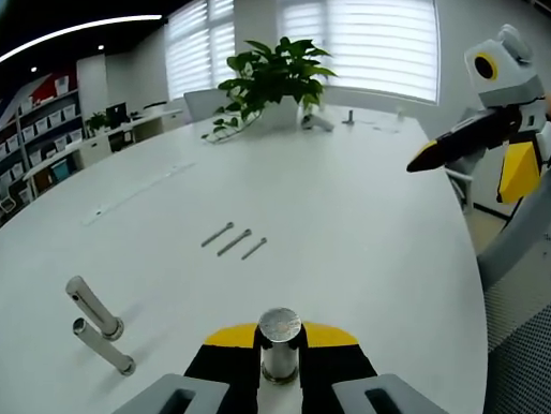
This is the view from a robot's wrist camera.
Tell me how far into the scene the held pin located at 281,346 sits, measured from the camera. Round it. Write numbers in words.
four inches
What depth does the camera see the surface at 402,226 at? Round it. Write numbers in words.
eleven inches
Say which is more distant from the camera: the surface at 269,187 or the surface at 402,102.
the surface at 402,102
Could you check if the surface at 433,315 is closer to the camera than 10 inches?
yes
